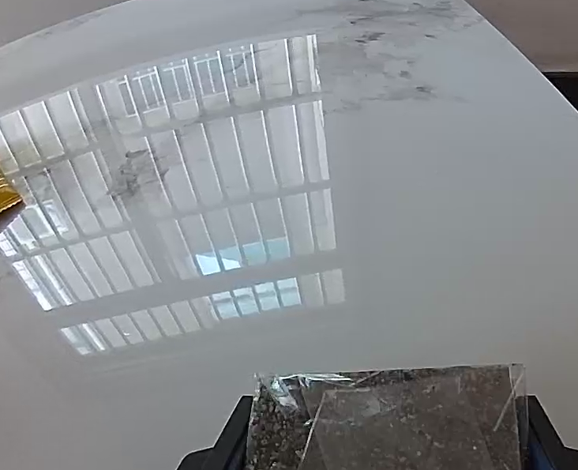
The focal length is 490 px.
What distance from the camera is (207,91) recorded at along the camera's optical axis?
270 millimetres

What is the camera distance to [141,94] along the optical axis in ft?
0.94

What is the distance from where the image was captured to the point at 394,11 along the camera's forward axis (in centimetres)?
33.4

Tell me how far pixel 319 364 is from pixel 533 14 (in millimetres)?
1304

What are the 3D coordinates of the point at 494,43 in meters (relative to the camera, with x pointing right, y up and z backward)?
(0.126, 0.128, -0.277)

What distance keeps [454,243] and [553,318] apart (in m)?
0.04

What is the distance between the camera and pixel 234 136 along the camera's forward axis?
0.748 feet

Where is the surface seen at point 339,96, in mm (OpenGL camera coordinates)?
(24, 71, -242)

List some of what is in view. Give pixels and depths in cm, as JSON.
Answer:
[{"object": "dark seaweed pack", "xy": [390, 444], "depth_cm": 8.8}]

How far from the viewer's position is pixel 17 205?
0.22 metres

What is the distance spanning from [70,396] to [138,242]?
2.63 inches

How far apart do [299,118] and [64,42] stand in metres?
0.35

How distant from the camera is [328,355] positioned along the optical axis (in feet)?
0.44

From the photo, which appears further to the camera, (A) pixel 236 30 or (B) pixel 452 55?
(A) pixel 236 30

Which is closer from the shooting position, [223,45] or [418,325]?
[418,325]

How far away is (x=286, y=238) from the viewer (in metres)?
0.17

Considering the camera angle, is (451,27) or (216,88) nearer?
(216,88)

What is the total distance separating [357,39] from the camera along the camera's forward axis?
298 millimetres
